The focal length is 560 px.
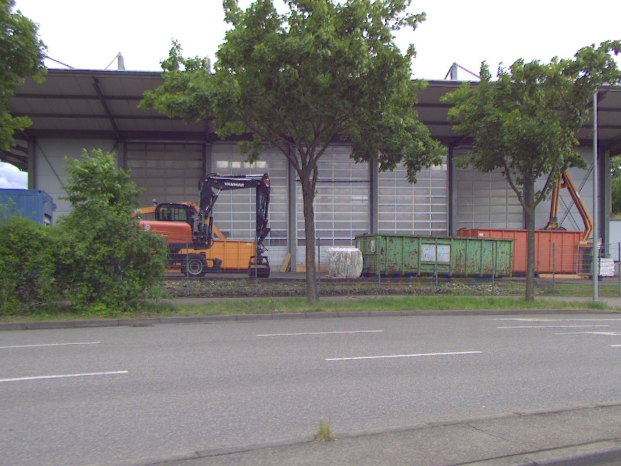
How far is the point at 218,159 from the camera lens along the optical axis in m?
33.3

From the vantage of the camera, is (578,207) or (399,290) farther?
(578,207)

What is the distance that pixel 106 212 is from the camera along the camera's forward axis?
13982 millimetres

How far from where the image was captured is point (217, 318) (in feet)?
45.6

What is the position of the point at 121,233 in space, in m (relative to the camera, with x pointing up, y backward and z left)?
(-0.03, -15.61, 5.35)

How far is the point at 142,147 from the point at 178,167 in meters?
2.35

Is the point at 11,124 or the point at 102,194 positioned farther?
the point at 11,124

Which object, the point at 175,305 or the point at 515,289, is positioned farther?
the point at 515,289

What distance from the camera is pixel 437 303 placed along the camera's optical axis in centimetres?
1739

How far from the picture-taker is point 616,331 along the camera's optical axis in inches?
473

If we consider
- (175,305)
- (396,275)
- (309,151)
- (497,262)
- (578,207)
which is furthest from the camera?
(578,207)

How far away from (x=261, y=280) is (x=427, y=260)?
7.53 meters

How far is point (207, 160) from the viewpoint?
108 ft

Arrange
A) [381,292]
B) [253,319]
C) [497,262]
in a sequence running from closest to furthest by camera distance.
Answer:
[253,319] → [381,292] → [497,262]

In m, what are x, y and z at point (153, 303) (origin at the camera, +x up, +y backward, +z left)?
(-1.83, -14.87, 4.27)

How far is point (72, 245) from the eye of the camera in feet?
44.3

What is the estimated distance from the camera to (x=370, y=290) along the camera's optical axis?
21.7 metres

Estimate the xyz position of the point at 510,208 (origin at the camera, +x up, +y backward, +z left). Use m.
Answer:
(1.43, -36.02, -12.61)

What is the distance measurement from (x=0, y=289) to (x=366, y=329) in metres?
8.86

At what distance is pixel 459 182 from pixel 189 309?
24852 mm

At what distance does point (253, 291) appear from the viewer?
20366 millimetres

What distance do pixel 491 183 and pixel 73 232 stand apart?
28.1 meters

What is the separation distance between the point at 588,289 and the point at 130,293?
15.4m
